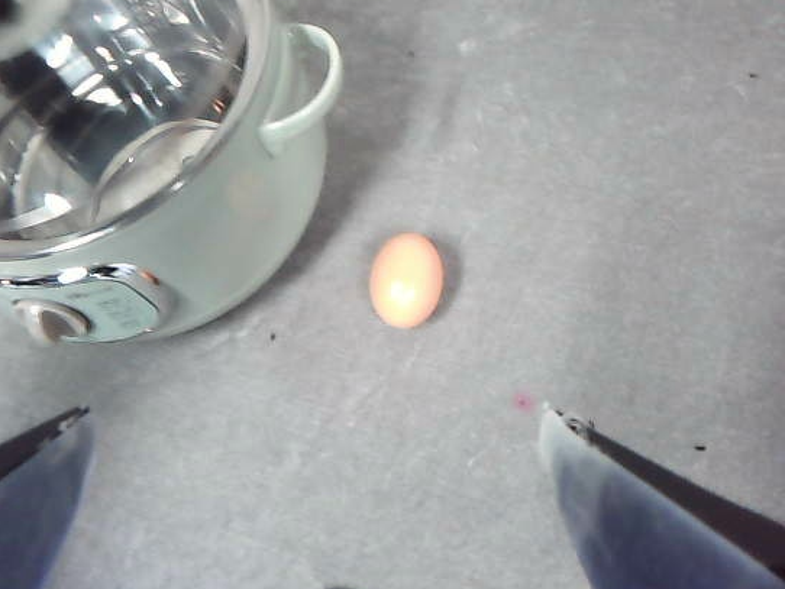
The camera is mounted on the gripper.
1. What lateral correction lines the TCP up with the knob at column 49, row 321?
6.0 inches to the left.
2. Report the distance the lid at column 13, row 138 lies ahead of the fingertips along the gripper's heading.
13.1 inches.
3. Horizontal and vertical move so the jaws point at the lid at column 13, row 138?
8.3 inches to the left / 0.6 inches up.
4. Does the ray from the fingers go within 2 inches of the egg at column 406, row 272? Write 1 for yes and 0 for no.
0
5. how far forward along the gripper's axis is the egg at column 406, row 272 relative to the finger tips
9.4 inches.
